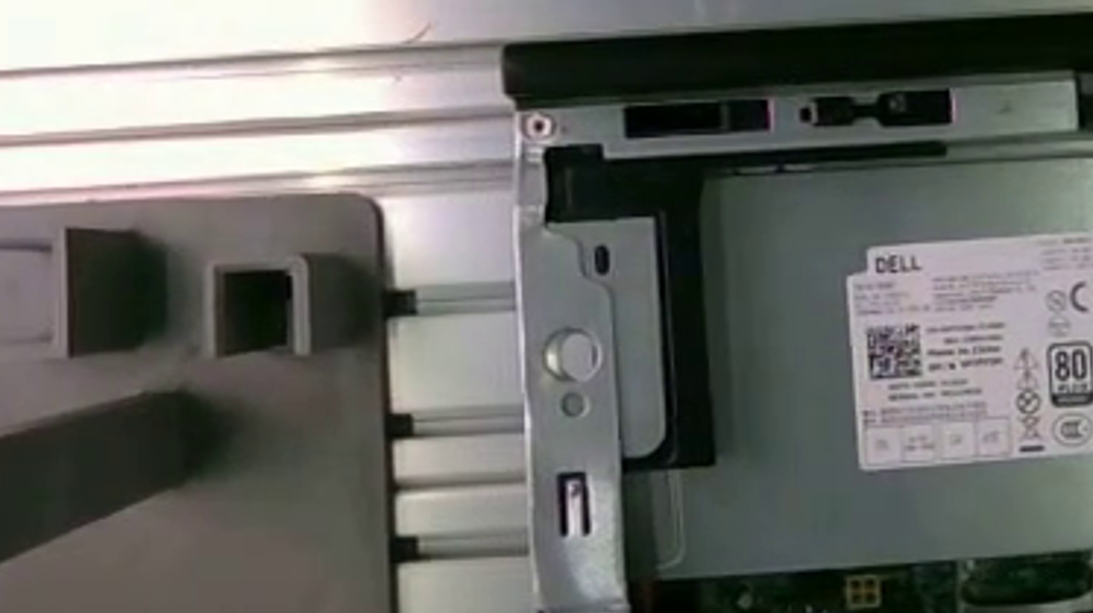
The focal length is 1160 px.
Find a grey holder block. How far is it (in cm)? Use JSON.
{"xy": [291, 306], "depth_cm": 36.1}
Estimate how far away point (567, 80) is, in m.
0.211
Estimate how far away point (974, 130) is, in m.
0.215
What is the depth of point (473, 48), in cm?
38.1
